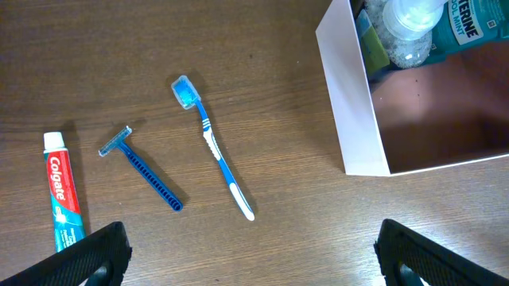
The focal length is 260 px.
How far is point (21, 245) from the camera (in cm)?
28.8
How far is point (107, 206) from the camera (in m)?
0.298
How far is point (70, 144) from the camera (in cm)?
30.4
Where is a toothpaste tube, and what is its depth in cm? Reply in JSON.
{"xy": [69, 230], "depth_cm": 28.1}
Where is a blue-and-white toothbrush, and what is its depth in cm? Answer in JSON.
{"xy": [184, 90], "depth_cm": 30.6}
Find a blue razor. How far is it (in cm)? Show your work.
Location: (115, 143)
Edges: (112, 138), (176, 211)
Apparent span = √((176 - 112)² + (211 - 138)²) = 97 px
True span ≈ 11.2 cm
Depth = focal length · true span / apparent span = 260 · 11.2 / 97 = 30.0 cm
